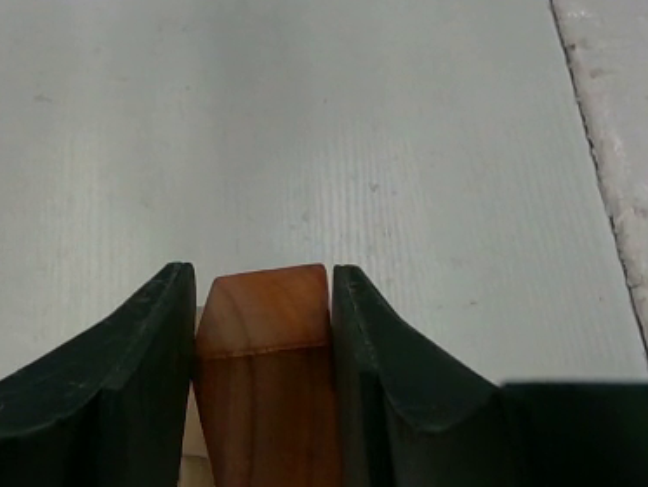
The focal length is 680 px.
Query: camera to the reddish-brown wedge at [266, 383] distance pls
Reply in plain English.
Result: Close to 5.8 inches.
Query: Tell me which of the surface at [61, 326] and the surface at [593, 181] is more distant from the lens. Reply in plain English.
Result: I think the surface at [593, 181].
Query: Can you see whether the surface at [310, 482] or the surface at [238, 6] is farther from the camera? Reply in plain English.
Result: The surface at [238, 6].
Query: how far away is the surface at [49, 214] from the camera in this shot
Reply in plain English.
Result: 11.5 inches from the camera.
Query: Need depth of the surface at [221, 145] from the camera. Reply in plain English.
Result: Depth: 12.5 inches.
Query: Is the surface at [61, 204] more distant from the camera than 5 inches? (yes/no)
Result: yes
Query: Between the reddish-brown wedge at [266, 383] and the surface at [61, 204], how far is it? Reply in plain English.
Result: I'd say 7.4 inches.
